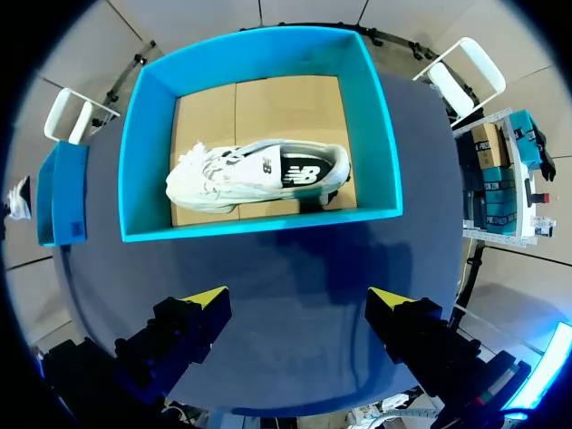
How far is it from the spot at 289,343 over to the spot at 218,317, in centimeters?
My estimate is 33.5 centimeters.
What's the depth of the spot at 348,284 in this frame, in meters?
I'd estimate 0.336 meters.
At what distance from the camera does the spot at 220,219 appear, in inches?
Its depth is about 13.1 inches.
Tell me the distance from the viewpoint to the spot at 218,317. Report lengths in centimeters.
Looks like 9.0 centimeters.
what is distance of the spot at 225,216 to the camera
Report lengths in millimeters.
That's 332 millimeters.
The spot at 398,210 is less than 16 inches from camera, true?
yes
